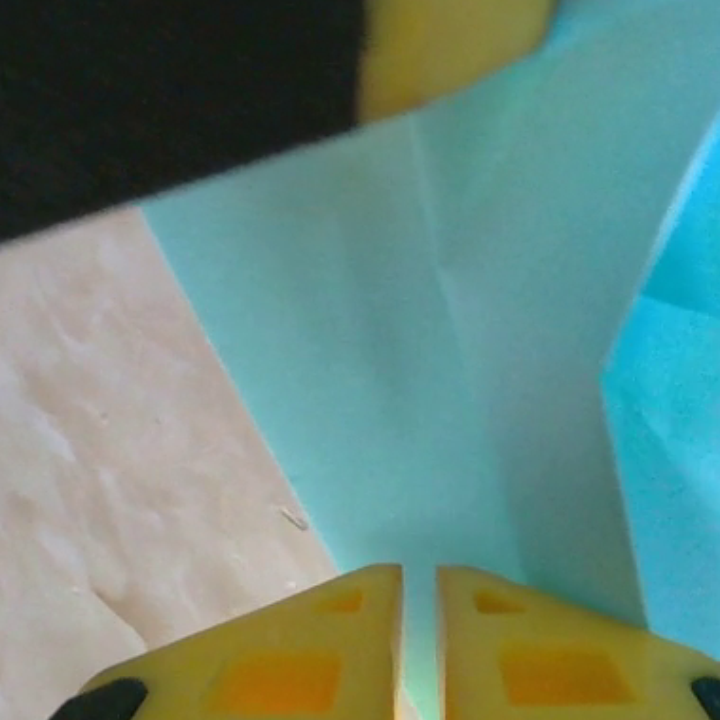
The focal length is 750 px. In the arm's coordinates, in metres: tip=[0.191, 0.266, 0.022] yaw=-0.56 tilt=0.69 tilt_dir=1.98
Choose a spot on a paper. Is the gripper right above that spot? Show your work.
Paper: at (414, 285)
Where the gripper would land: (471, 569)
Gap right in the image: about -0.008 m
Gap up in the image: about 0.040 m
Image right, in the arm's axes = (cos(yaw), sin(yaw)) = (cos(-0.56), sin(-0.56)) = (0.847, -0.531)
Image up, in the arm's axes = (-sin(yaw), cos(yaw)) = (0.531, 0.847)
Move = gap right * image right + gap up * image up = -0.008 * (0.847, -0.531) + 0.040 * (0.531, 0.847) = (0.014, 0.038) m
Goal = tip + move = (0.191, 0.266) + (0.014, 0.038) = (0.205, 0.304) m
Length of the move = sqrt(0.014^2 + 0.038^2) = 0.040 m
Lined up (within 0.02 m)? 0.040 >= 0.02, so no
